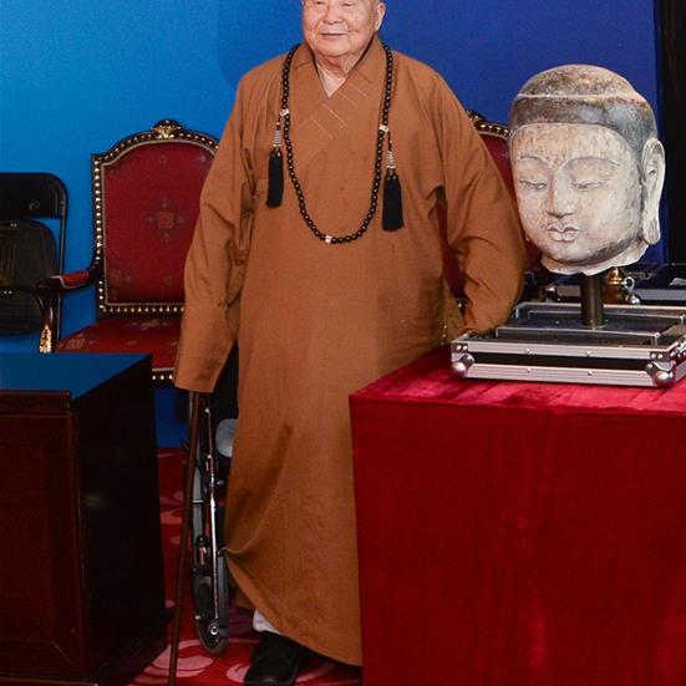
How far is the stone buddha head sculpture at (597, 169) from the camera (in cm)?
306.2
